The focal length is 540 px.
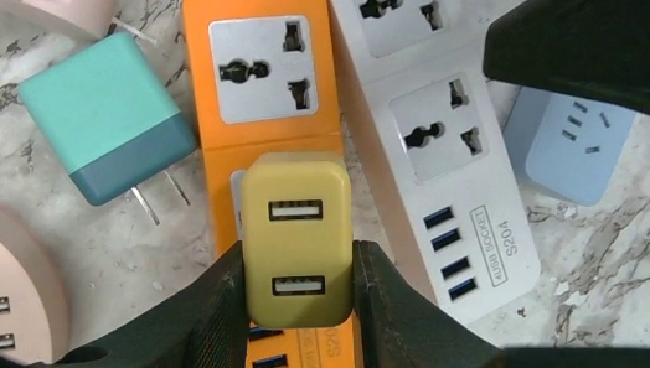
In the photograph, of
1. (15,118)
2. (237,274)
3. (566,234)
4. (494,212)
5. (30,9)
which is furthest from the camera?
(566,234)

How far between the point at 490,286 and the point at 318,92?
0.104 metres

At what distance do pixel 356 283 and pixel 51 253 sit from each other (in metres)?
0.131

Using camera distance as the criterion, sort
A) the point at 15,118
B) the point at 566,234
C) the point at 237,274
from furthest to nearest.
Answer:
the point at 566,234
the point at 15,118
the point at 237,274

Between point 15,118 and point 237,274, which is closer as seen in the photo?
point 237,274

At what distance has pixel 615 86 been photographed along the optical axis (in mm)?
106

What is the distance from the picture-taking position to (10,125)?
18.8 centimetres

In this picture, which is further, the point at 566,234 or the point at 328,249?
the point at 566,234

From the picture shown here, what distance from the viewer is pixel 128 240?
203 millimetres

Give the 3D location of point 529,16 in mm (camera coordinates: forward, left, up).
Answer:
(105, -40, 33)

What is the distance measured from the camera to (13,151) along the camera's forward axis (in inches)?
7.44

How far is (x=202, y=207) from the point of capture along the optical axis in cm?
20.9

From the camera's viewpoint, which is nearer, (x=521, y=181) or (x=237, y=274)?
(x=237, y=274)

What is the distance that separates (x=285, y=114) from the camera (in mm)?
184

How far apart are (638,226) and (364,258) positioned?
21.0 cm

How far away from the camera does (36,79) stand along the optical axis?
0.166 meters

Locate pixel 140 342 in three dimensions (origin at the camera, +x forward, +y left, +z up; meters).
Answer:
(0.079, 0.027, -0.023)

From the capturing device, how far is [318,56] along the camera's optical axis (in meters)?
0.186

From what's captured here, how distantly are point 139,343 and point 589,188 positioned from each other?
206 millimetres

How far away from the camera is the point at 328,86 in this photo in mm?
187

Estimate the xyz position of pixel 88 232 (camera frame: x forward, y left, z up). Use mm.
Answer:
(198, 87, -18)

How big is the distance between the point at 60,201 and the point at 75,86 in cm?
4.8

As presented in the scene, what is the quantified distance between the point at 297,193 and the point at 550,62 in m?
0.060
